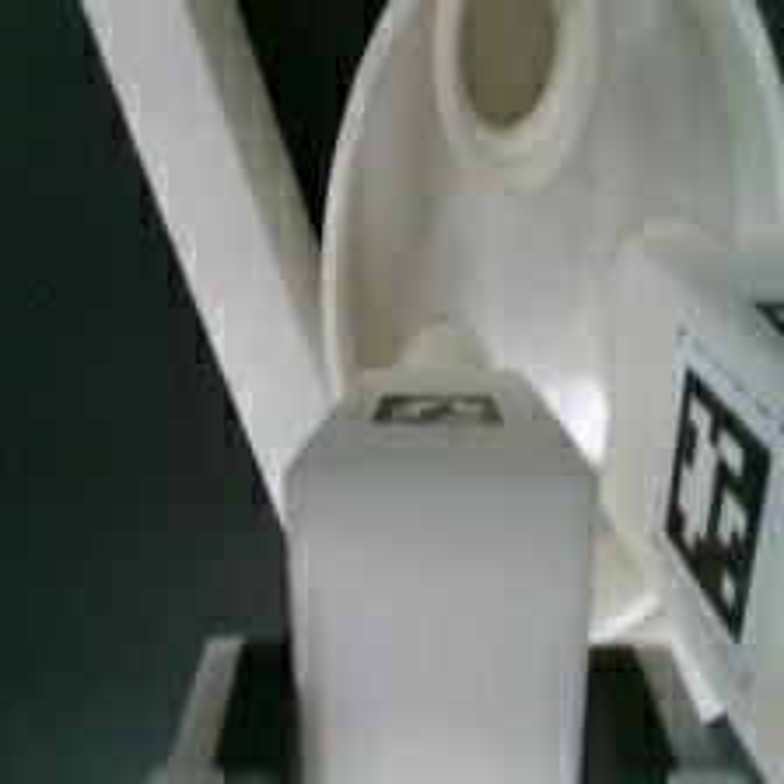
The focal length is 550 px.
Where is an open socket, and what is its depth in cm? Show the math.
Pixel: (509, 71)
Endpoints: (439, 96), (589, 96)
Span in the image = 589 - 439 = 150 px
True span ≈ 3.5 cm
Distance = focal length · true span / span in the image = 550 · 3.5 / 150 = 12.8 cm
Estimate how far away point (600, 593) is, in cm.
14.4
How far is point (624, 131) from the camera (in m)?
0.133
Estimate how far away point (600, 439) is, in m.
0.148
